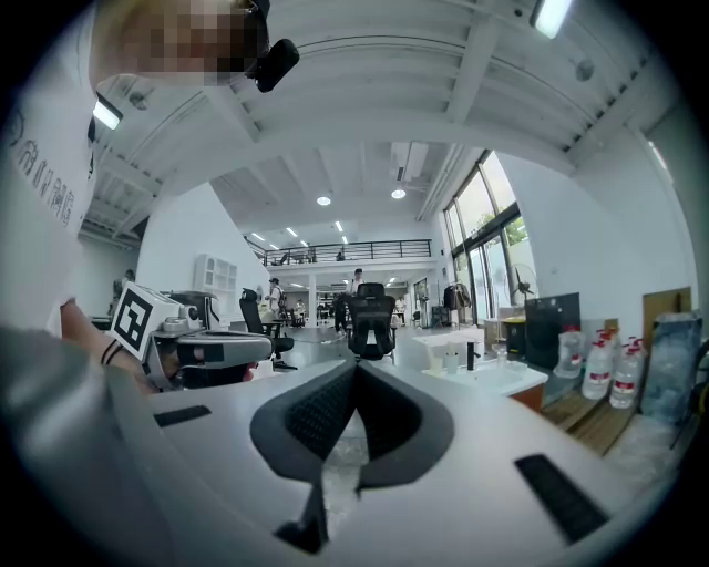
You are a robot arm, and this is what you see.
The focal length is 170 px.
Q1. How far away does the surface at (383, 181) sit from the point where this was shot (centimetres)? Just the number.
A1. 576.8

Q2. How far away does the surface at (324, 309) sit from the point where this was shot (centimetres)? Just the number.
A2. 669.7

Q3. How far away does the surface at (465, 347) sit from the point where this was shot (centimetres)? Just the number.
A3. 267.1

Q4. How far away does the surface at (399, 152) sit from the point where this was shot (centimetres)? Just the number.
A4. 399.8

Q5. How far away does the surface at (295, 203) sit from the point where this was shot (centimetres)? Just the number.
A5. 684.7

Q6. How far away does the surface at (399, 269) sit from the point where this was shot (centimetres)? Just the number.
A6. 653.7

